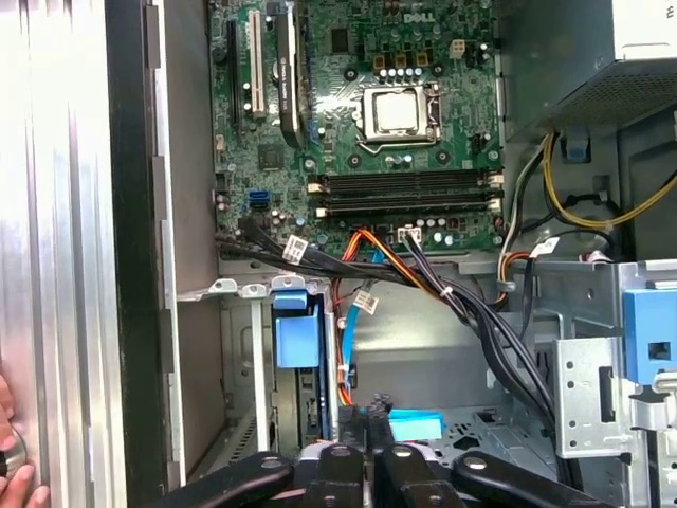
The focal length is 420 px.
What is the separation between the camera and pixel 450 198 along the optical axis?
349 millimetres

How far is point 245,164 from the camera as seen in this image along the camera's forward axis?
1.172ft

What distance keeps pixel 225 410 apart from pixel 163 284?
19.2 cm

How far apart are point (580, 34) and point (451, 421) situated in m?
0.302

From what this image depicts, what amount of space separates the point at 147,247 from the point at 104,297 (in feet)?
0.715

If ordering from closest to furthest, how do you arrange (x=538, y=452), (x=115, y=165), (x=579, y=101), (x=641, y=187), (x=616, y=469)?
1. (x=115, y=165)
2. (x=616, y=469)
3. (x=579, y=101)
4. (x=538, y=452)
5. (x=641, y=187)

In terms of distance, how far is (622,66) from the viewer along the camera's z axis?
0.729ft

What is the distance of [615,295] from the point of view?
217mm

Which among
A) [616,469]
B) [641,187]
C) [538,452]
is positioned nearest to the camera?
[616,469]

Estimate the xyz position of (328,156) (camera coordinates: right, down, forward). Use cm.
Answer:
(-0.9, -8.8, 35.7)

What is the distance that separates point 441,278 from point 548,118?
0.464 ft

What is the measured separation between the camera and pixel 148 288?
20.0cm

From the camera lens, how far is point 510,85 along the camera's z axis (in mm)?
353

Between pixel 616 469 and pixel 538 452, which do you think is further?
pixel 538 452

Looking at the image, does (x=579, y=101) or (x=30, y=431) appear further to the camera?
(x=30, y=431)

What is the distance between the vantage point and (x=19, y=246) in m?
0.376

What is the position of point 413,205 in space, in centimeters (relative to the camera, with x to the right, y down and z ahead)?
(6.2, -4.4, 34.7)

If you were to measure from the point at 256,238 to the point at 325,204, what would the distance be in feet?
0.231

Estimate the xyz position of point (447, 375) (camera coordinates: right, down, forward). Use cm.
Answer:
(9.8, 10.4, 37.4)

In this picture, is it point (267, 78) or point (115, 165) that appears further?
point (267, 78)

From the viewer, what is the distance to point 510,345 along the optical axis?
27.5 centimetres

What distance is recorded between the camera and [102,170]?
1.238 ft

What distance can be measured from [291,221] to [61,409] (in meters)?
0.271
